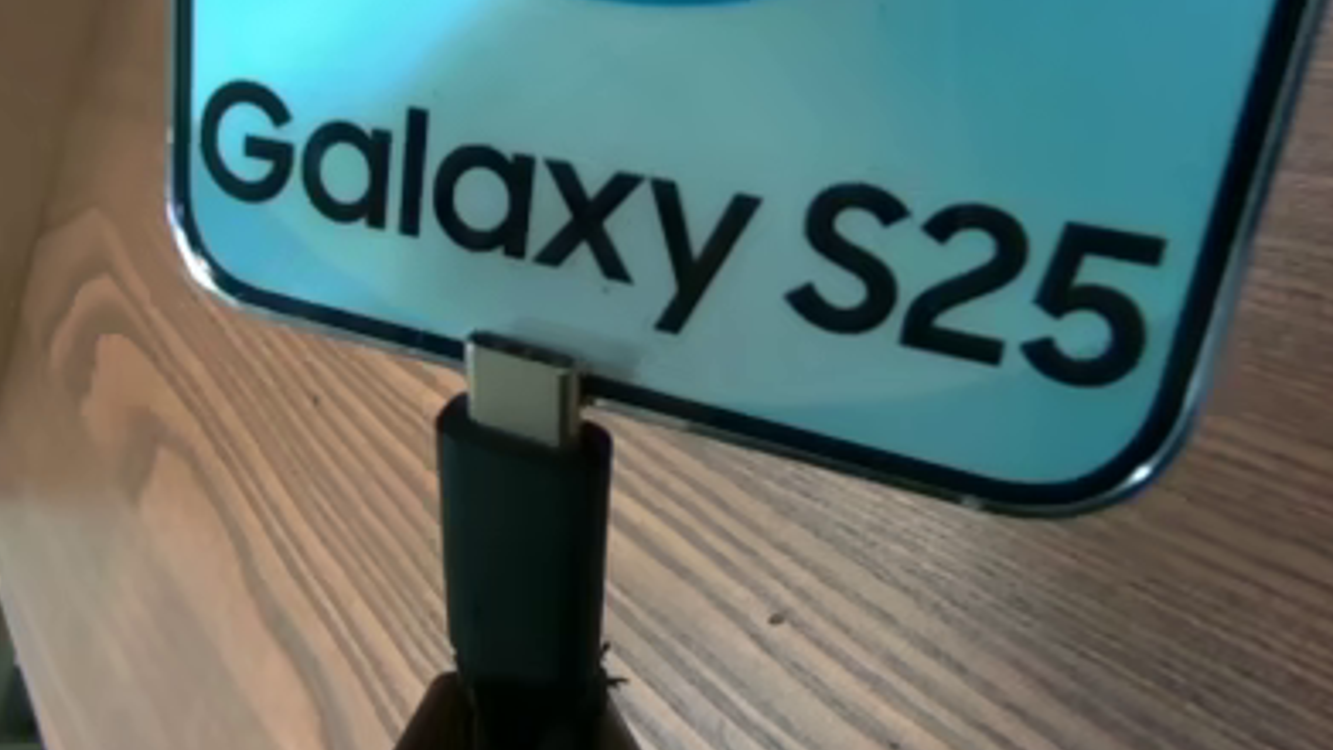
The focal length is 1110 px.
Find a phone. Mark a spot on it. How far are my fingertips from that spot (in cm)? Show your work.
Where the fingertips would meet: at (519, 723), depth ≈ 9.5 cm
Phone: at (748, 28), depth ≈ 6.5 cm
Ahead = object depth - fingertip depth = 6.5 - 9.5 = -3.0 cm
Right of the fingertips ≈ 1.4 cm
Down from the fingertips ≈ -5.2 cm
Straight-line distance = √(ahead² + right² + down²) = √((-3.0)² + 1.4² + (-5.2)²) = 6.2 cm
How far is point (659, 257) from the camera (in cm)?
7.1
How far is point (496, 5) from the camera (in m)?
0.072
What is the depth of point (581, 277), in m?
0.074
